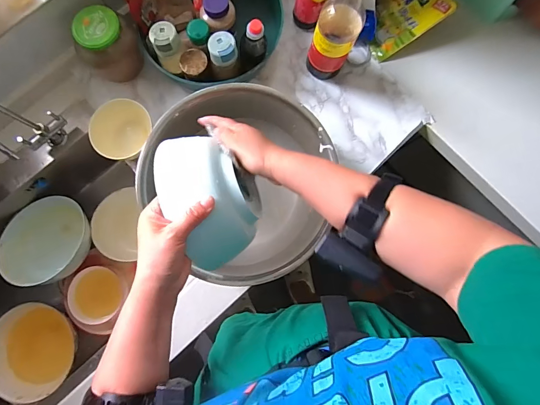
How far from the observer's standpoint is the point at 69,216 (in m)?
0.761

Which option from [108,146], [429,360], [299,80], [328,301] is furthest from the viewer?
[299,80]

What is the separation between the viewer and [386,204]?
364 mm

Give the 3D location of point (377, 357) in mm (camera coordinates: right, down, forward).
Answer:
(80, 116, 275)

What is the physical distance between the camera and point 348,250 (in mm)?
383

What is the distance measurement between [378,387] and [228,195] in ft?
0.818

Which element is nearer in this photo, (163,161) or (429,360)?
(429,360)

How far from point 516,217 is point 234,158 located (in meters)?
0.624

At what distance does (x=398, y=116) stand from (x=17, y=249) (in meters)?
0.866

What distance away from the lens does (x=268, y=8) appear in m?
0.677

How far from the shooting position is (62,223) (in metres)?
0.757

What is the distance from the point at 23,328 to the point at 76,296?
0.216 m

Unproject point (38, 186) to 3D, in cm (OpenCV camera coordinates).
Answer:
(-50.1, -3.5, 69.5)

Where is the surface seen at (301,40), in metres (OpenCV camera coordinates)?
(0.067, -0.353, 0.718)

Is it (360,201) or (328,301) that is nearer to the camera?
(360,201)

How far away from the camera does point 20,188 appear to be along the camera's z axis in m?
0.674

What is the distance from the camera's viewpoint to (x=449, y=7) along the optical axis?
26.79 inches

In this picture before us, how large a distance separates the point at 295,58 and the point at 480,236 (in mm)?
528

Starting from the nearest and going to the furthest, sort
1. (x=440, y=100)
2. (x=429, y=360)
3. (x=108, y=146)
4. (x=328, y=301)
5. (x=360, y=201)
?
(x=429, y=360), (x=360, y=201), (x=328, y=301), (x=108, y=146), (x=440, y=100)

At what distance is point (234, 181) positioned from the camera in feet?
1.385

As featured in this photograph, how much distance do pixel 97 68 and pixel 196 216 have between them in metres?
0.448

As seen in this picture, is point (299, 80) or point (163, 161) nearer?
point (163, 161)

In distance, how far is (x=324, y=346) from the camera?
378 millimetres
